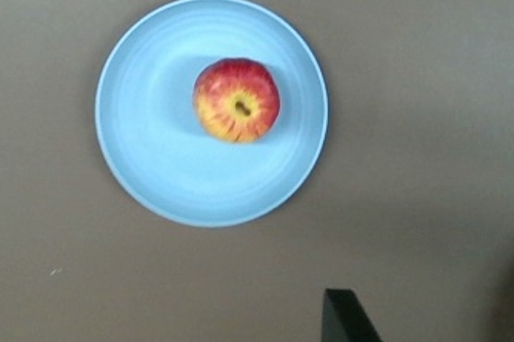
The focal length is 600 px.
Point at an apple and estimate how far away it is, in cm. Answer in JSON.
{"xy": [236, 94], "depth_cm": 47.3}
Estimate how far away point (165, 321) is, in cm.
55.9
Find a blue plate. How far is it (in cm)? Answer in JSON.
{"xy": [199, 179], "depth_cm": 53.6}
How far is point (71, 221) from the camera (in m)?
0.56
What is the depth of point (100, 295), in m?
0.56
